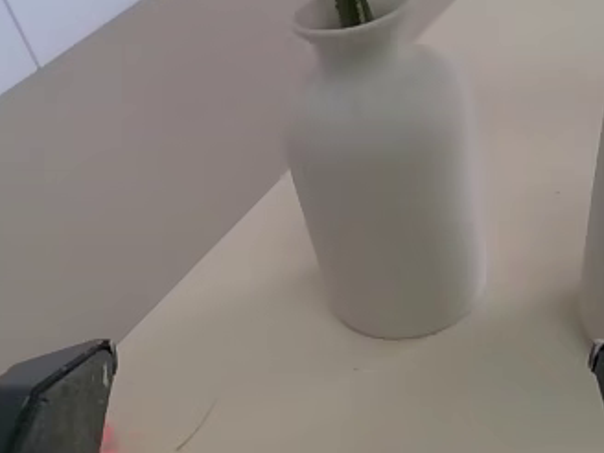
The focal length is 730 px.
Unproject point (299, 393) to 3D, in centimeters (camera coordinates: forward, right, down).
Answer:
(31.1, -0.1, 7.3)

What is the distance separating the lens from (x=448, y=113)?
10.88 inches

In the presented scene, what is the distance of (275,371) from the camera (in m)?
0.325

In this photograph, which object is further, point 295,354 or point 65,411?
point 295,354

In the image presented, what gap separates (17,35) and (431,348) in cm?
58.6

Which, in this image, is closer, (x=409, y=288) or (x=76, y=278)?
(x=409, y=288)

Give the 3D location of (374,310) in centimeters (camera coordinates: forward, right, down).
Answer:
(31.2, 3.1, 3.7)

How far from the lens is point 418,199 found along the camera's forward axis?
282mm

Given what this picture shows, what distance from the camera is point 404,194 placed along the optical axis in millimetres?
279

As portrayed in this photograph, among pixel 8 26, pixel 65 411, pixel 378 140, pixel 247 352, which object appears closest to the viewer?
pixel 65 411

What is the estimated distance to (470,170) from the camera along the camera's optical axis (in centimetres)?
29.8

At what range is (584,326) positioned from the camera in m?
0.286

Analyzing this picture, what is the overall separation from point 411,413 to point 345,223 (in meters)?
0.081

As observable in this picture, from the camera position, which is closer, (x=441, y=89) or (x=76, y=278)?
(x=441, y=89)

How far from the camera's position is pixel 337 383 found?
0.310m

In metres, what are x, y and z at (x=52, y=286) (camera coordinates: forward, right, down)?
(0.426, -0.149, 0.036)

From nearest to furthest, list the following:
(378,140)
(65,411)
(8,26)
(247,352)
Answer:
(65,411) < (378,140) < (247,352) < (8,26)

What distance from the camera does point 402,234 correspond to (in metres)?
0.288

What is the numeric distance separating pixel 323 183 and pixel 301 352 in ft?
0.295

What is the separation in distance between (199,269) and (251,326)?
0.064 m

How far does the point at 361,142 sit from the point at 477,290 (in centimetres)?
9.9

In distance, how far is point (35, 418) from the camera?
0.071 meters

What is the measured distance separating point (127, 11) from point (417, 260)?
2.084 ft
